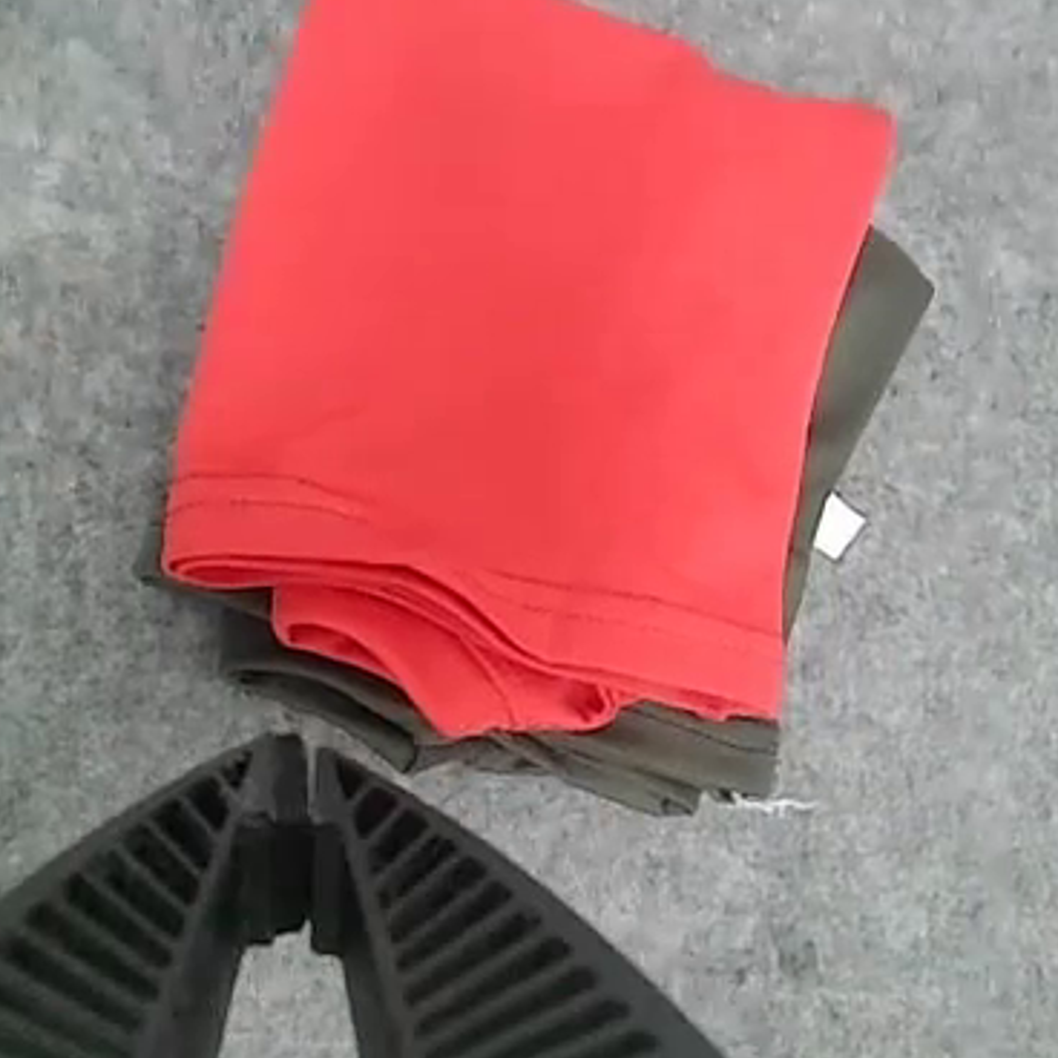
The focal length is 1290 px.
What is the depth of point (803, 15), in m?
0.372
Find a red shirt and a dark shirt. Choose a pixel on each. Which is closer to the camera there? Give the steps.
Red shirt: at (527, 424), depth ≈ 28.4 cm
Dark shirt: at (878, 363), depth ≈ 33.5 cm
Compare the depths: 28.4 < 33.5
Closer: red shirt
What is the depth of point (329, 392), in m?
0.274
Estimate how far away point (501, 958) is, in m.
0.097
